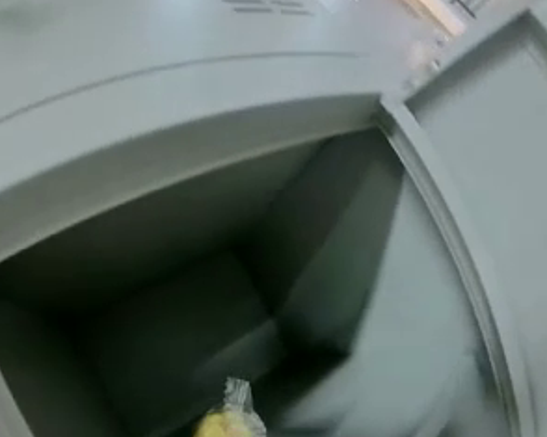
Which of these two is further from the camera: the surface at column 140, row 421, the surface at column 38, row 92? the surface at column 140, row 421
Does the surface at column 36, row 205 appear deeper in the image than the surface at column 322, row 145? no
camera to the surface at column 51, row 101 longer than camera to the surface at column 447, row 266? no
